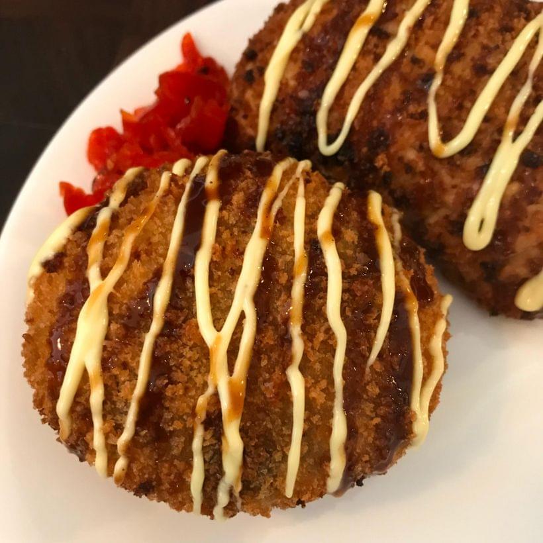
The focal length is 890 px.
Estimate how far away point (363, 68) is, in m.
0.21
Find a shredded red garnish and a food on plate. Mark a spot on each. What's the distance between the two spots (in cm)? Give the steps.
Shredded red garnish: at (160, 126), depth ≈ 23.9 cm
Food on plate: at (234, 333), depth ≈ 18.5 cm
Difference in the image plane ≈ 5.6 cm
Depth difference = 23.9 − 18.5 = 5.4 cm
Total distance = √(difference in the image plane² + depth difference²) = √(5.6² + 5.4²) = 7.8 cm
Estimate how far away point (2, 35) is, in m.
0.31
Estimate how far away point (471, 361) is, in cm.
21.8
